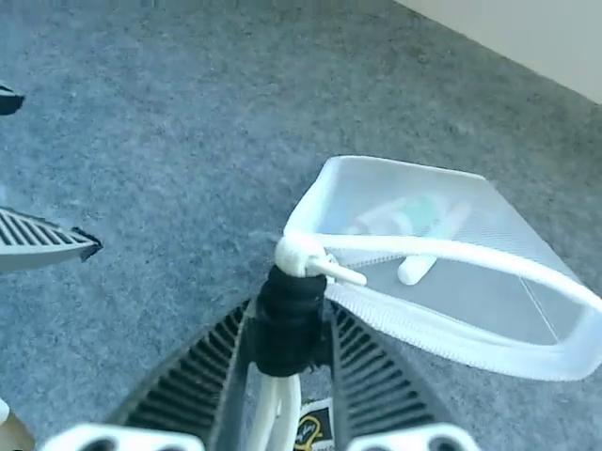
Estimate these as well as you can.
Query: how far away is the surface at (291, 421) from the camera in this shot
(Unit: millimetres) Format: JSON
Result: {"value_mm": 125}
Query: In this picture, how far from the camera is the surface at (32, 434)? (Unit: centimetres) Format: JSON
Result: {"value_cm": 23.8}
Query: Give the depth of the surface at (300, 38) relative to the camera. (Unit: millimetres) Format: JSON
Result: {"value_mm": 430}
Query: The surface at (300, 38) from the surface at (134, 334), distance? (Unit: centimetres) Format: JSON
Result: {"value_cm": 32.0}
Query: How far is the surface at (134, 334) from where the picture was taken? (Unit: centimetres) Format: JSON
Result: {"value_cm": 27.1}
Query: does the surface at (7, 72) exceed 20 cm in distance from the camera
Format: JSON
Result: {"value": true}
